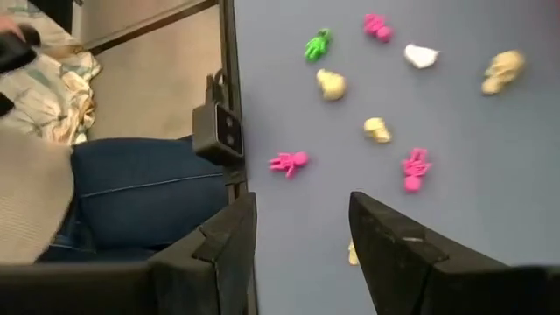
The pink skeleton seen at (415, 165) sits 150mm from the gripper's fingertips.
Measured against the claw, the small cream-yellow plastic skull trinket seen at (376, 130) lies right.
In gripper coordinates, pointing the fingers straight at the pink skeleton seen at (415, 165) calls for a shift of 97mm to the right and 28mm down.
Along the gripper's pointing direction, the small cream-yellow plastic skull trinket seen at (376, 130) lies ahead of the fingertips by 137mm.
